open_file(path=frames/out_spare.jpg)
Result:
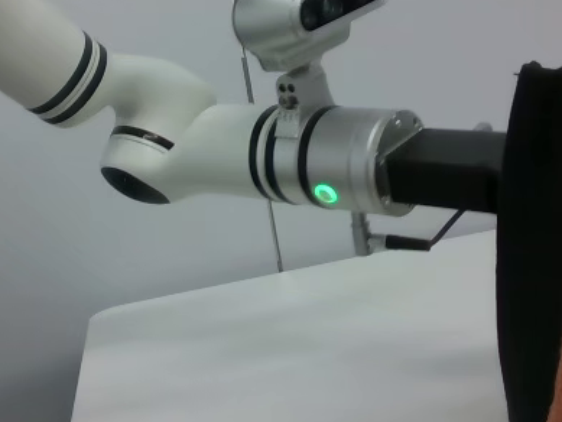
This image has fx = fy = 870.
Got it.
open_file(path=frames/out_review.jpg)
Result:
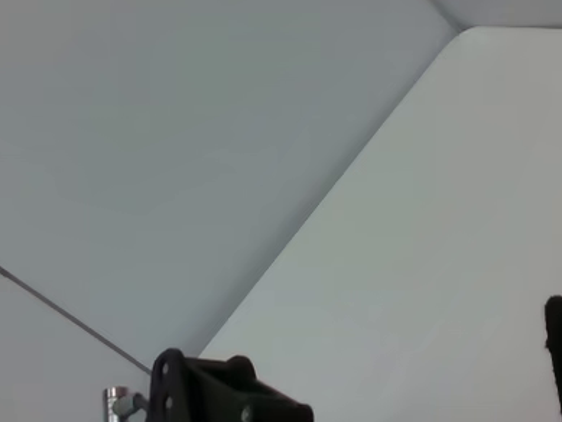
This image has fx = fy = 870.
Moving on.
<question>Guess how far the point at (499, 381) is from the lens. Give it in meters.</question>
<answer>Approx. 0.494 m.</answer>
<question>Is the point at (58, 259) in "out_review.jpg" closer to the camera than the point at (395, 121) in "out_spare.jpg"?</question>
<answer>No.</answer>
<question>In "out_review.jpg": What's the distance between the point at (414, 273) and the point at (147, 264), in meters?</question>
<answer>Approx. 0.234 m.</answer>
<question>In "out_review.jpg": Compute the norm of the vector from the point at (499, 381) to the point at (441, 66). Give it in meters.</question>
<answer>Approx. 0.343 m.</answer>
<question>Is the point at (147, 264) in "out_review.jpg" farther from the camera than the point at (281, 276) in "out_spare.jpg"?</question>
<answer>No.</answer>
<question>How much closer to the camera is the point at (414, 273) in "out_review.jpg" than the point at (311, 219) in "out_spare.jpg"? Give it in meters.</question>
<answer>0.263 m.</answer>
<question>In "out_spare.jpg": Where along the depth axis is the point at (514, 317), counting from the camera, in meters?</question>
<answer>Approx. 0.334 m.</answer>
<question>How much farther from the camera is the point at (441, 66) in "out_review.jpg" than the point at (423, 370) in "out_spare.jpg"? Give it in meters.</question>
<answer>0.170 m.</answer>
